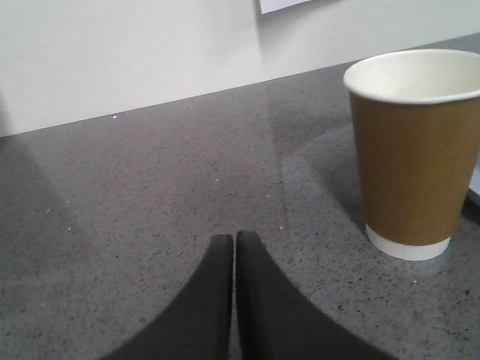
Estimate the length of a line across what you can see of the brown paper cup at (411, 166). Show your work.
Physical span ~ 14.5 cm
Edge pixels: (411, 50), (411, 260)
Span in pixels = 260 - 50 = 210 px
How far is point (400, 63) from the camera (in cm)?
26.1
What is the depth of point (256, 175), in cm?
37.3
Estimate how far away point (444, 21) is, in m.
0.628
